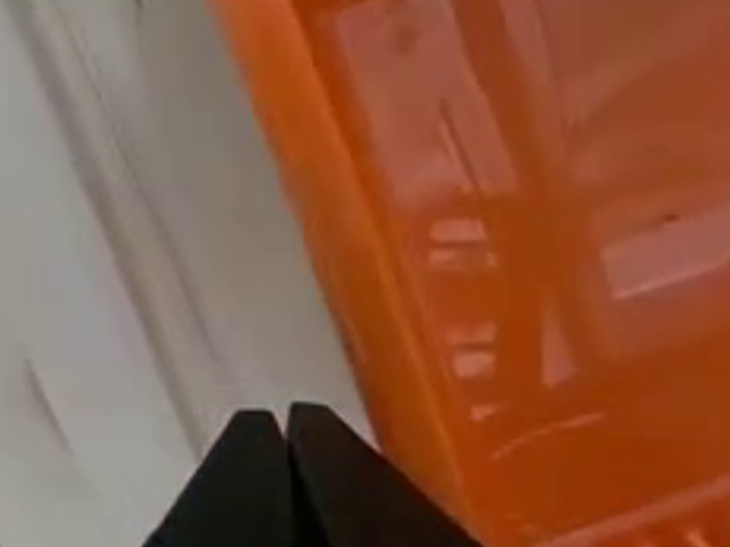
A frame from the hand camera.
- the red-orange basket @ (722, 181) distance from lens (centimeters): 20.8
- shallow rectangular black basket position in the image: Not found.
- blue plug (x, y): Not in view.
